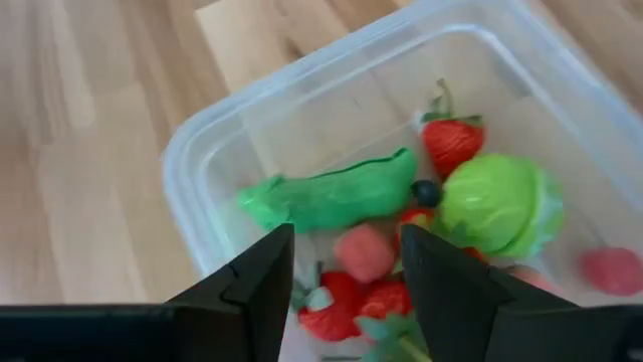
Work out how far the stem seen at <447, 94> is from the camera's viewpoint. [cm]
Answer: 20.7cm.
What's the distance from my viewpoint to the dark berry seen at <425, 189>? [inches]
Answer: 6.2in.
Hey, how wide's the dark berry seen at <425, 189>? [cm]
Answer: 1.4cm.
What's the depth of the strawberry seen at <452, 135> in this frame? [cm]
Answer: 16.4cm.
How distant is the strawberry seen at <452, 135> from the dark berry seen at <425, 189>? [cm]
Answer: 3.2cm.
